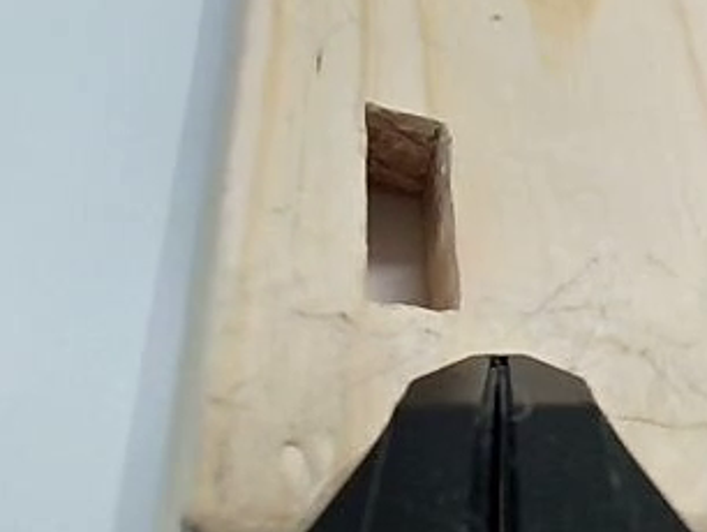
The estimated depth of the slotted seat board @ (523, 26) from the camera is 5.6 in.
Measured from the camera, the point at (95, 139) is 5.2 in away.
Looking through the camera, the point at (456, 368) is about 3.6 in away.
The distance from the camera to the point at (518, 387) is 3.4 in.
As far as I can tell, the point at (306, 262) is 4.0 in from the camera.
The photo places the point at (514, 380) at a depth of 3.5 in.
